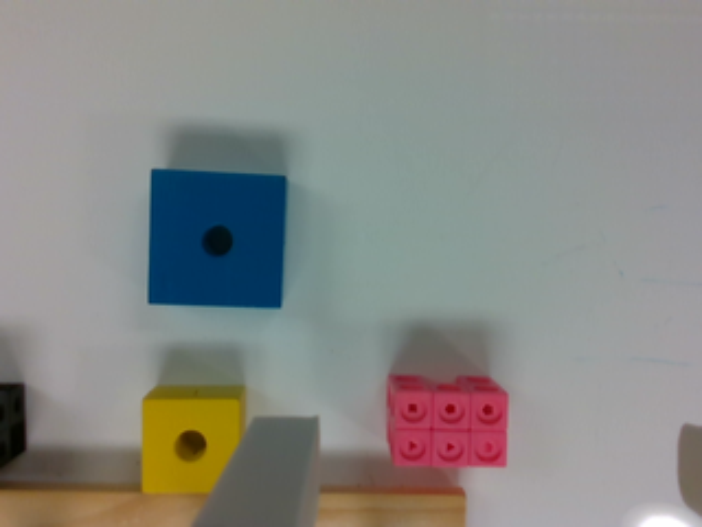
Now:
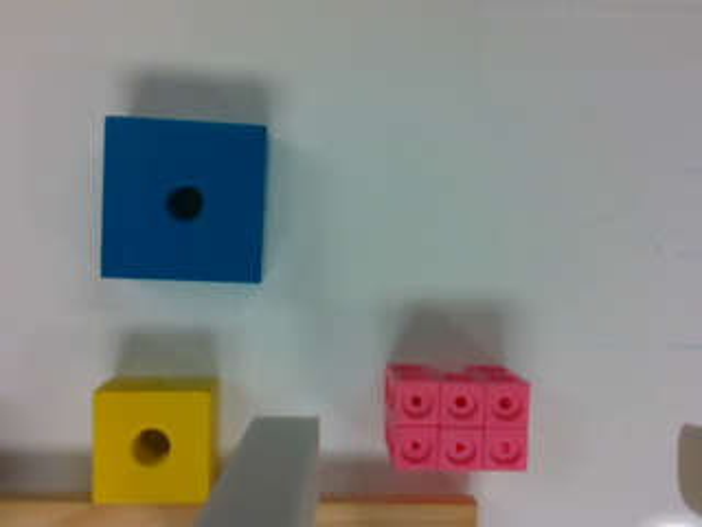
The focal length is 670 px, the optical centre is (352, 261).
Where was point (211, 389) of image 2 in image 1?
[240, 397]
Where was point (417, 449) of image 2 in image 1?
[414, 448]
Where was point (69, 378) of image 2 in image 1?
[119, 387]
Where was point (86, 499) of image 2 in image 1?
[136, 489]
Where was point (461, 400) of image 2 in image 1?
[450, 407]
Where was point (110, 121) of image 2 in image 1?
[155, 173]
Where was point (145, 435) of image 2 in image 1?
[185, 436]
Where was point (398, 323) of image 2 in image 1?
[398, 340]
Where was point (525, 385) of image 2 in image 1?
[504, 394]
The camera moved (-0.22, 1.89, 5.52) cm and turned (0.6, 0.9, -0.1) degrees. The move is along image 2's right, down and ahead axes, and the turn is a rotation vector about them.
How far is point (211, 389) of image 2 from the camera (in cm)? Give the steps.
In image 1: (240, 397)
Lens distortion: small
Without the rotation = (240, 397) rotated by (-0.6, -0.9, 0.1) degrees = (229, 405)
Disparity in x = 229 - 211 = 18 px
Pixels from centre = 229 - 352 = -123 px
Depth = (focal length * move right - pixels from centre * move ahead) / disparity = (670 * (-0.22) - (-123) * 5.52) / 18 = (-147.4 - (-678.96)) / 18 = 531.56 / 18 = 29.5 cm
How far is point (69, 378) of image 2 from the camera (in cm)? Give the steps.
In image 1: (119, 387)
Lens distortion: small
Without the rotation = (119, 387) rotated by (-0.6, -0.9, 0.1) degrees = (106, 395)
Disparity in x = 106 - 69 = 37 px
Pixels from centre = 106 - 352 = -246 px
Depth = (focal length * move right - pixels from centre * move ahead) / disparity = (670 * (-0.22) - (-246) * 5.52) / 37 = (-147.4 - (-1357.92)) / 37 = 1210.52 / 37 = 32.7 cm
